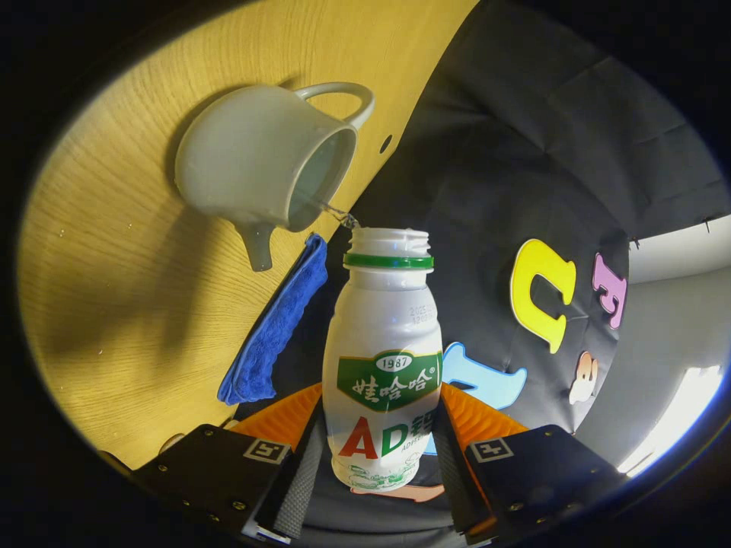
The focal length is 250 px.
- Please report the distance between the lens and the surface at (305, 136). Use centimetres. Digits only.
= 7.6
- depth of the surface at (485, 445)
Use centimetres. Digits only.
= 5.6
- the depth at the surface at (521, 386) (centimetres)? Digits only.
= 48.1
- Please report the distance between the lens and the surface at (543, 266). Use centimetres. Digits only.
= 55.5
